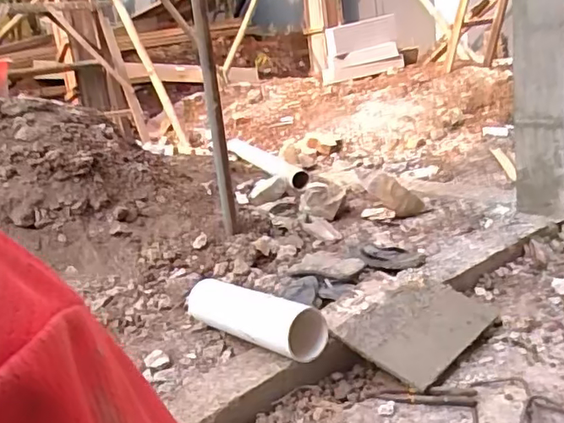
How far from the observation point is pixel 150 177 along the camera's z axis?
6.423ft

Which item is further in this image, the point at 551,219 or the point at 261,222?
the point at 261,222

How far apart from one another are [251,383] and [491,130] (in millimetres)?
2081

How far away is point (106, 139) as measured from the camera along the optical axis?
203.0 centimetres

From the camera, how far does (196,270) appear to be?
64.51 inches

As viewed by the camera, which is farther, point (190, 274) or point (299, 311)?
point (190, 274)

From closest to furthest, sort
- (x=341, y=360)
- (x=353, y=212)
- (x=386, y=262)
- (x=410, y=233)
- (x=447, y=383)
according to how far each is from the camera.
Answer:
(x=447, y=383) < (x=341, y=360) < (x=386, y=262) < (x=410, y=233) < (x=353, y=212)

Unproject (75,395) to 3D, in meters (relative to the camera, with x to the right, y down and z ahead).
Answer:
(-0.041, 0.037, 0.112)

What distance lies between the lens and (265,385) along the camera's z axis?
1113 mm

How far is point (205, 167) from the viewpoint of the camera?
246.3 centimetres

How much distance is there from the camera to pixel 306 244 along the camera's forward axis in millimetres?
1808

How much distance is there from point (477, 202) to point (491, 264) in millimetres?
526

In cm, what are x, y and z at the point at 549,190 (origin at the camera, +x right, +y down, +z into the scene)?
(83.4, -6.5, 173.6)

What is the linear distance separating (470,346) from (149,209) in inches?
44.51

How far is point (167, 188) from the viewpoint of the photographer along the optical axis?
1953 mm

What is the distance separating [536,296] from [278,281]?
67.5 centimetres

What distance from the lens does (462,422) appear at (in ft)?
3.322

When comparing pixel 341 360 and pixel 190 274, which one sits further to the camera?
pixel 190 274

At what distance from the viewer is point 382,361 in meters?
1.158

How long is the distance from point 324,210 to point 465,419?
3.477 ft

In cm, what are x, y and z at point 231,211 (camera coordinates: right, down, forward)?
(-17.2, -0.1, 188.2)

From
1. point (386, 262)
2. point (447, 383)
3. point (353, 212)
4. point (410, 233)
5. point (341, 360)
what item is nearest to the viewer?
point (447, 383)

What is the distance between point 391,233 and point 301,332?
77.8cm
